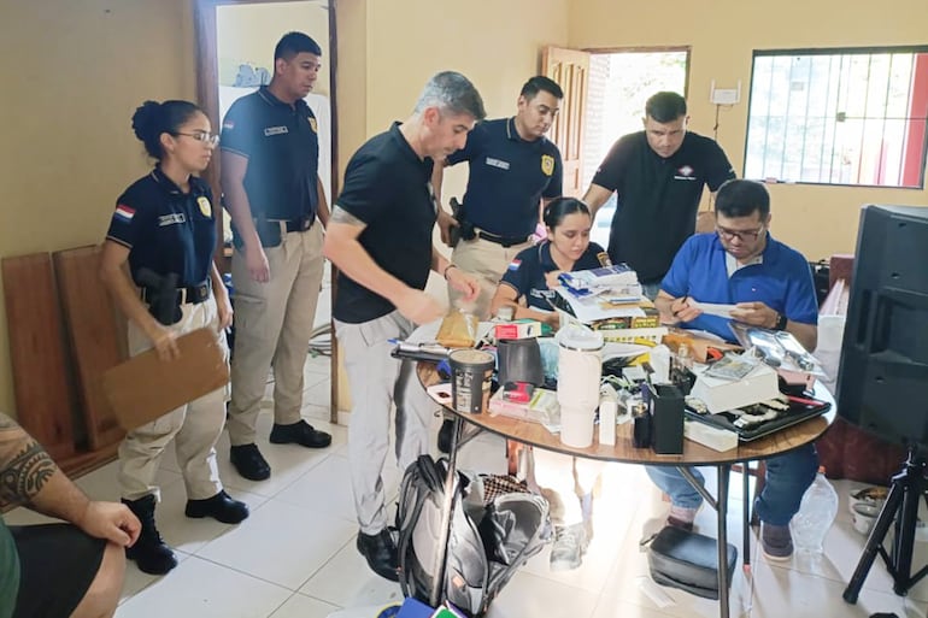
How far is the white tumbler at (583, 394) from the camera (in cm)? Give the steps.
Endpoints: (581, 325), (578, 448)
Actual size: about 26.3 cm
Apparent size = sqrt((581 - 578)^2 + (448 - 325)^2) = 123 px
Focal length: about 760 px
Distance from the camera = focal length * actual size / apparent size = 760 * 26.3 / 123 = 162.5 cm
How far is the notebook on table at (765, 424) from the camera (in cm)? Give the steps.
Endpoints: (685, 413), (831, 408)
Actual size: about 32.5 cm
Apparent size = sqrt((831 - 685)^2 + (413 - 408)^2) = 146 px
Distance from the camera = focal length * actual size / apparent size = 760 * 32.5 / 146 = 169.2 cm
